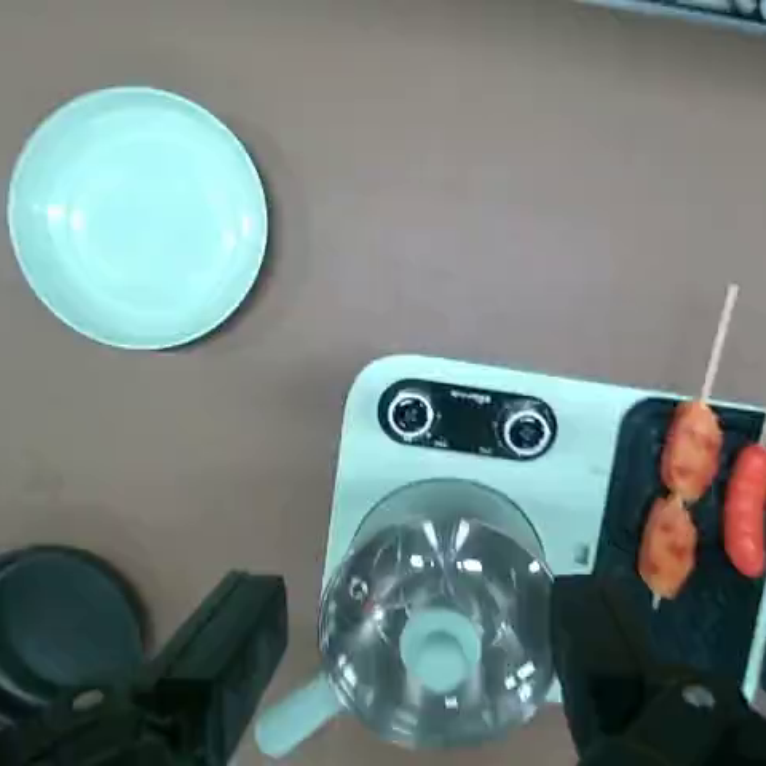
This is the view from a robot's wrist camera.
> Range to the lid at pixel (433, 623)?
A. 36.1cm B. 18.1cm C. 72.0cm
A
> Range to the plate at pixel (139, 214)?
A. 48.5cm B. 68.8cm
A
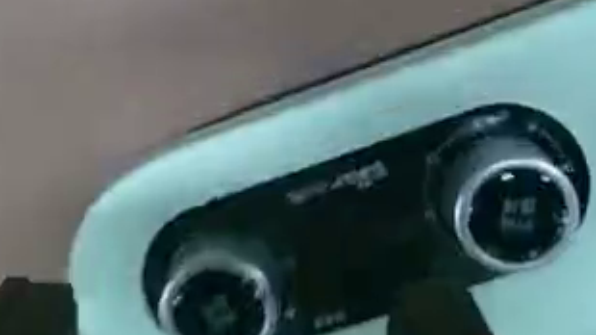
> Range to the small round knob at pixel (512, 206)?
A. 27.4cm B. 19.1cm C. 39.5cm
B
